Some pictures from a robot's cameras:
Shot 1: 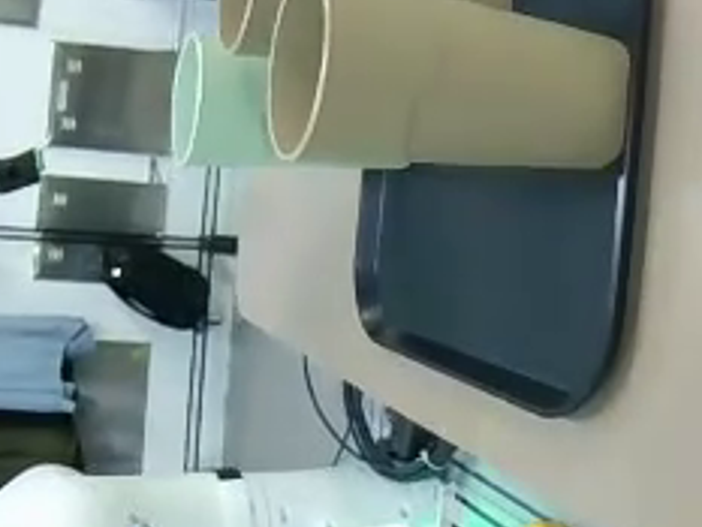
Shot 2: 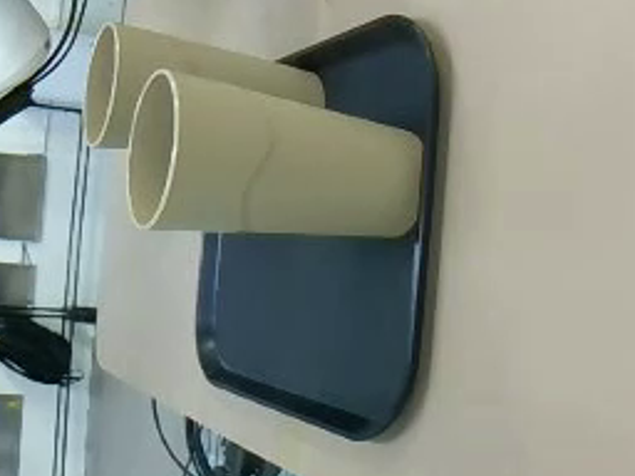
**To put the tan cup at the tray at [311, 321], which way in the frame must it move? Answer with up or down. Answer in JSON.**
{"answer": "down"}

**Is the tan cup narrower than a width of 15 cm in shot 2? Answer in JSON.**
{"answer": true}

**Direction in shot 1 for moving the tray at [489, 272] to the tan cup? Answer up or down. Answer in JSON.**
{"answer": "up"}

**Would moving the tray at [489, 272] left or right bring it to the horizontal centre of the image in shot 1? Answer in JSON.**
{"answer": "left"}

